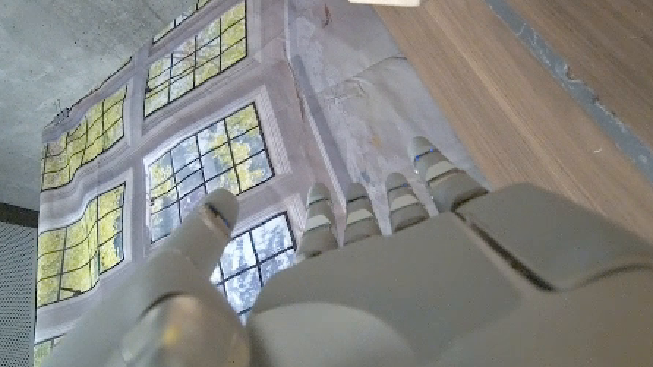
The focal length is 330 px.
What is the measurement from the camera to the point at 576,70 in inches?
8.85

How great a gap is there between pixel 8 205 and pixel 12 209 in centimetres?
2.2

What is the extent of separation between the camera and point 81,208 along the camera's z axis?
2.419ft

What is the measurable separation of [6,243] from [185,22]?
107.1 centimetres

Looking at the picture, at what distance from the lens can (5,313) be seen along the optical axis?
3.568 ft

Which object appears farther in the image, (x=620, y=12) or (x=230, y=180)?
(x=230, y=180)

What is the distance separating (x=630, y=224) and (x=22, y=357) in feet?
5.112

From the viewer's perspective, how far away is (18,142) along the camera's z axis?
1.033m

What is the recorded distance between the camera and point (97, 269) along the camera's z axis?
652 mm

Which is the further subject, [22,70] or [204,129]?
[22,70]

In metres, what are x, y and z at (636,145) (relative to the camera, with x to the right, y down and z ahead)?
(0.193, -0.023, 0.210)

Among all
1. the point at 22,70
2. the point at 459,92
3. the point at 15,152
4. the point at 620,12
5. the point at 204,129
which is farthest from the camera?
the point at 15,152

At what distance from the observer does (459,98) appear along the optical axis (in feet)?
1.439

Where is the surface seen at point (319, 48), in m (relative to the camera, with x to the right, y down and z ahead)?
(-0.014, -0.247, 0.631)

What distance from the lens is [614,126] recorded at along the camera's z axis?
21.9 centimetres

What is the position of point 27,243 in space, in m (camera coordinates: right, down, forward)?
(-1.153, 0.210, 1.228)

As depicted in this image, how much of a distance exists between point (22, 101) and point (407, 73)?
1115 mm

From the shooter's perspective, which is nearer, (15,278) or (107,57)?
(107,57)

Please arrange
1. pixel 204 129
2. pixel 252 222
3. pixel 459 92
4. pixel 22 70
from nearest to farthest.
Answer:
pixel 459 92 → pixel 252 222 → pixel 204 129 → pixel 22 70

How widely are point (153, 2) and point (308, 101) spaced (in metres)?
0.575

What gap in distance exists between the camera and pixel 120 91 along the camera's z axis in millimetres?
815

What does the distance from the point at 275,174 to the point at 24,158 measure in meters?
1.100

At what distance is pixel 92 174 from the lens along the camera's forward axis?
29.28 inches
